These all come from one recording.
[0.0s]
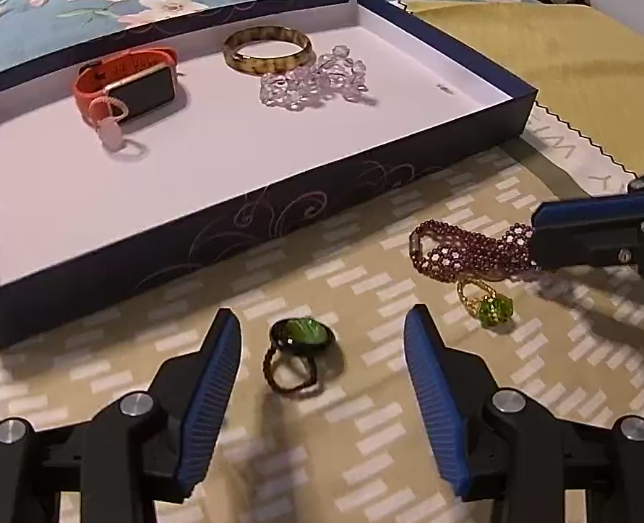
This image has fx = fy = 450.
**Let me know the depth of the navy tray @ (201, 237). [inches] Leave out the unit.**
6.3

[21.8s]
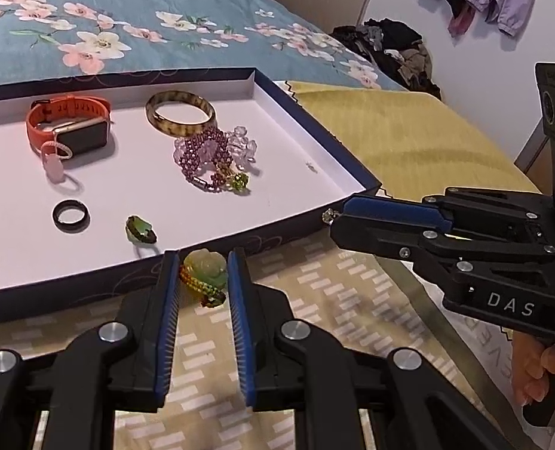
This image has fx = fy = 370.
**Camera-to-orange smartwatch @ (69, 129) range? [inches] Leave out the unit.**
8.4

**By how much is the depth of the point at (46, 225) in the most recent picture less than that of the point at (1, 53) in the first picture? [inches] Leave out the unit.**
7.6

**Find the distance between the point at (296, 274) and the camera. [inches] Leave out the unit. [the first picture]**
7.0

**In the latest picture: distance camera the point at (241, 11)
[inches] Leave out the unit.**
37.3

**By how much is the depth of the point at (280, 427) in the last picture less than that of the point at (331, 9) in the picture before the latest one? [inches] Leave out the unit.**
5.9

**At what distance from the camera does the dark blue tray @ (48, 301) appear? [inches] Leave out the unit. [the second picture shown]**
5.9

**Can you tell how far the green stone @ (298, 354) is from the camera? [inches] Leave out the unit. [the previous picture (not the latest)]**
5.9

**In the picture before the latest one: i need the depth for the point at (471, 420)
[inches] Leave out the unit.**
3.2

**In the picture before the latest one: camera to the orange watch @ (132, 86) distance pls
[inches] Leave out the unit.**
8.5

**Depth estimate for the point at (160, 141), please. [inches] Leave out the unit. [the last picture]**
10.9

